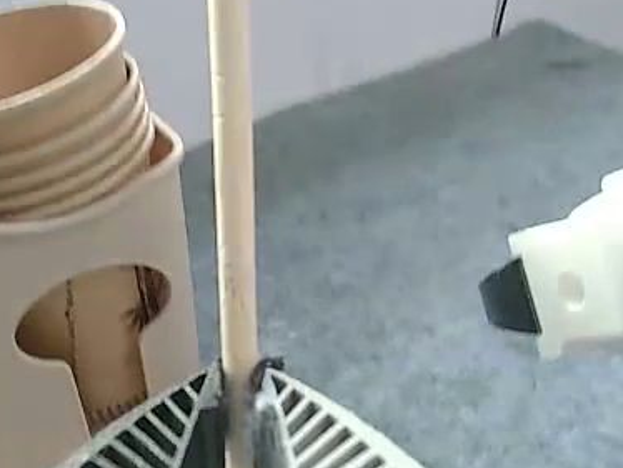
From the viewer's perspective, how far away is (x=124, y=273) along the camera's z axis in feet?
0.756

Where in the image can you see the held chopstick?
(230, 172)

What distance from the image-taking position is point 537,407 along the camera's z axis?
1.176ft

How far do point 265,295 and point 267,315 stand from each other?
20 millimetres

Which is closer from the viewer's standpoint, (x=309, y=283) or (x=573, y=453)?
(x=573, y=453)

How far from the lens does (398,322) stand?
41.5 cm

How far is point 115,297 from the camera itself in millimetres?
233

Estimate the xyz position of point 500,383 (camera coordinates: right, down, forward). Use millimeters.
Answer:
(92, 73, 372)

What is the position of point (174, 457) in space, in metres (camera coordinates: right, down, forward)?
(-0.020, 0.033, 0.109)

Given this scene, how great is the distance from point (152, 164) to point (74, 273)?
41 mm

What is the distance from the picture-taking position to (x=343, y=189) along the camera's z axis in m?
0.545

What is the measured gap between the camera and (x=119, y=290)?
0.763 feet

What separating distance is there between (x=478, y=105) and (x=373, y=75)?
0.306 feet

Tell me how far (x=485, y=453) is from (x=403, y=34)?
41.7cm

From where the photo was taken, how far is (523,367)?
0.382m

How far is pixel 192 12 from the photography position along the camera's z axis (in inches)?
20.56

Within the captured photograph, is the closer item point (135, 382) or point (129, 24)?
point (135, 382)

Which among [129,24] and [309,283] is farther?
[129,24]
